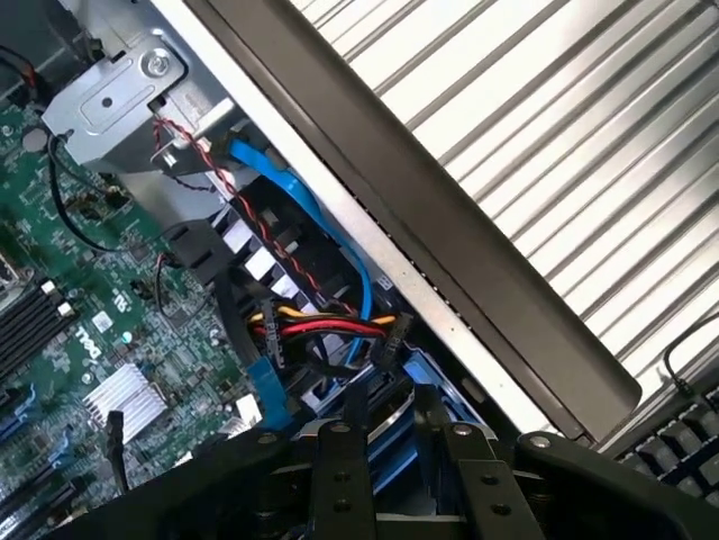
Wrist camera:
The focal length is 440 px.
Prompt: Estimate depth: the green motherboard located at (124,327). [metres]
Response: The green motherboard located at (124,327) lies at roughly 0.332 m from the camera.

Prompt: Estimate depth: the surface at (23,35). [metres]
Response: The surface at (23,35) lies at roughly 0.309 m from the camera.

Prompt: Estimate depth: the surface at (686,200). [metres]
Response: The surface at (686,200) lies at roughly 0.352 m from the camera.

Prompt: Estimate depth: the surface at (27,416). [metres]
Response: The surface at (27,416) lies at roughly 0.312 m from the camera.

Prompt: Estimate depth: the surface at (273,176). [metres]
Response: The surface at (273,176) lies at roughly 0.190 m from the camera.

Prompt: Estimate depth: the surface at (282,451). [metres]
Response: The surface at (282,451) lies at roughly 0.097 m from the camera.

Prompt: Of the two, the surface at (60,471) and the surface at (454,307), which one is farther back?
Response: Checking the surface at (60,471) against the surface at (454,307), the farther from the camera turns out to be the surface at (60,471).

